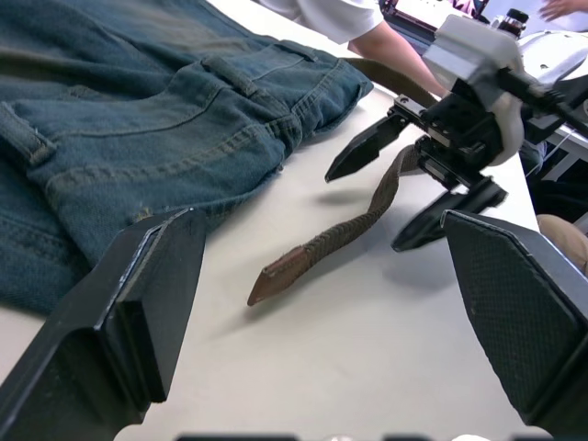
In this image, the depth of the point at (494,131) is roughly 9.0 in.
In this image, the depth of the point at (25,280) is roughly 5.7 in.
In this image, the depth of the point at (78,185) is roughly 7.0 in.
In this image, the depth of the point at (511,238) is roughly 2.9 in.
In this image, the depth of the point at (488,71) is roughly 7.7 in.
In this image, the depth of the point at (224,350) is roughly 6.0 in.
